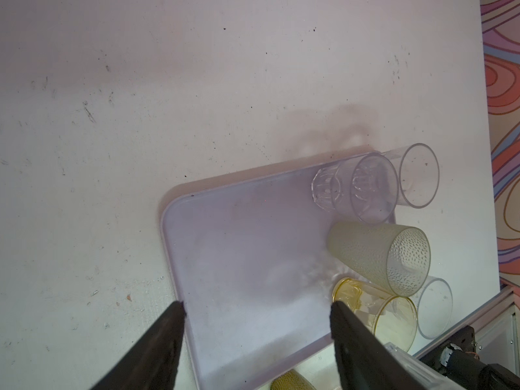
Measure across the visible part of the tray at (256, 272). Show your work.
Actual size ≈ 26.9 cm
Opposite edges: (245, 181), (288, 369)
Size in the image = √((288 − 245)² + (369 − 181)²) = 193 px
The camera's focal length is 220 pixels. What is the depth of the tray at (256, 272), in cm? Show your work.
Distance from the camera = focal length × actual size / size in the image = 220 × 26.9 / 193 = 30.7 cm
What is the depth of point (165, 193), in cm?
26.3
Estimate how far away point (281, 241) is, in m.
0.321
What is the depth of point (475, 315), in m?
0.517
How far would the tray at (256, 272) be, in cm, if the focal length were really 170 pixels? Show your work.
Distance from the camera = focal length × actual size / size in the image = 170 × 26.9 / 193 = 23.7 cm
